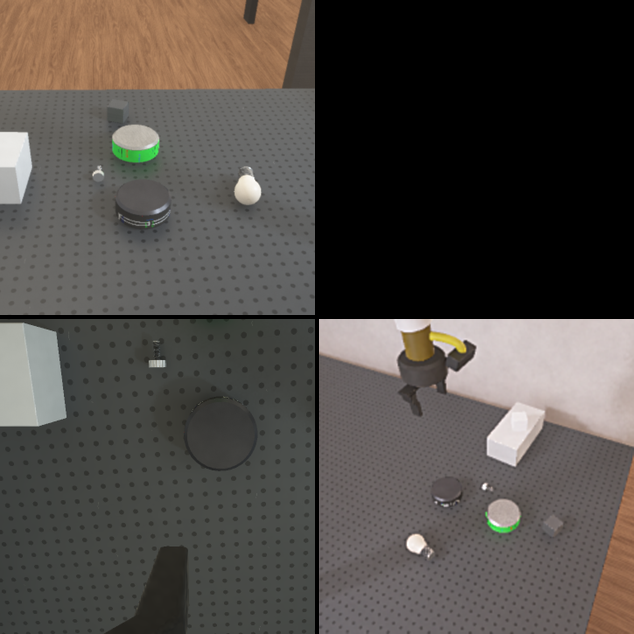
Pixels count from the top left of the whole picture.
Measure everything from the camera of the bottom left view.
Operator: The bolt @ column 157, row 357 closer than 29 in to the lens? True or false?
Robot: True
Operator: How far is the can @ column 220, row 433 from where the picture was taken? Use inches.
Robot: 14.7 in
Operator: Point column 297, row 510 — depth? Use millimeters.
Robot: 420 mm
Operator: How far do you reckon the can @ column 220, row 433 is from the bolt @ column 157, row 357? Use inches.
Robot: 4.5 in
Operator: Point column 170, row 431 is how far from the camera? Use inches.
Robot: 16.4 in
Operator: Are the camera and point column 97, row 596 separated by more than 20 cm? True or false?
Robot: True
